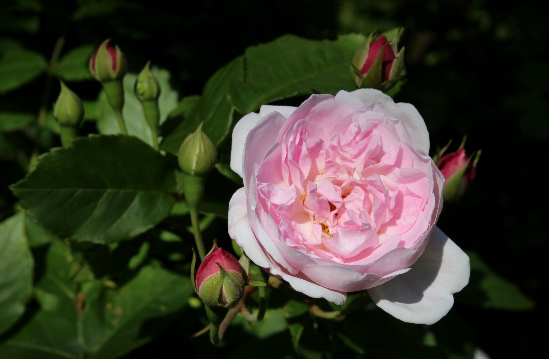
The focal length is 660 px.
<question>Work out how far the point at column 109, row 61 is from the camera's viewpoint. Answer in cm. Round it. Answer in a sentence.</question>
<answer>Relative to the camera, the point at column 109, row 61 sits at a depth of 24 centimetres.</answer>
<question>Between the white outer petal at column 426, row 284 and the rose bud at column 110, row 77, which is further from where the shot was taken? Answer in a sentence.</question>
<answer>In this photo, of the rose bud at column 110, row 77 and the white outer petal at column 426, row 284, the more distant one is the rose bud.</answer>
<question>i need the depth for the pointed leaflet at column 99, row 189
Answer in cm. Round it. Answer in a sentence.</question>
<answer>From where the picture was taken, the pointed leaflet at column 99, row 189 is about 22 centimetres away.</answer>
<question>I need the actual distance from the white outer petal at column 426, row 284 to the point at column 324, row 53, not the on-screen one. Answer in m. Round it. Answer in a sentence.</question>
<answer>The Euclidean distance from the white outer petal at column 426, row 284 to the point at column 324, row 53 measures 0.11 metres.</answer>
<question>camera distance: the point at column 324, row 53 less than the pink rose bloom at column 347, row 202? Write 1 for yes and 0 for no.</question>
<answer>0</answer>
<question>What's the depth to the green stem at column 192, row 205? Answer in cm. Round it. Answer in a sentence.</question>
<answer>The camera is separated from the green stem at column 192, row 205 by 21 centimetres.</answer>
